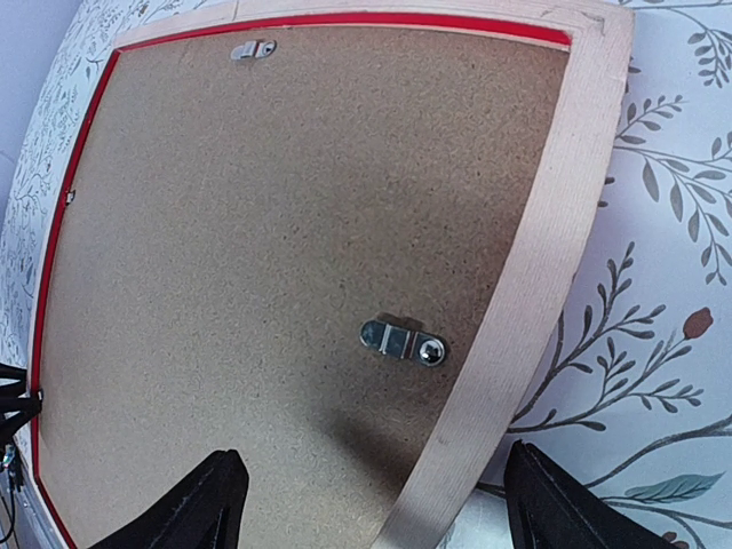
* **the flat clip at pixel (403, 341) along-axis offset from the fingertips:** 3 centimeters.
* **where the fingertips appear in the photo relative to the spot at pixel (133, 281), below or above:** Below.
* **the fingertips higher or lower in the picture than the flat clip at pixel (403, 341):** Lower.
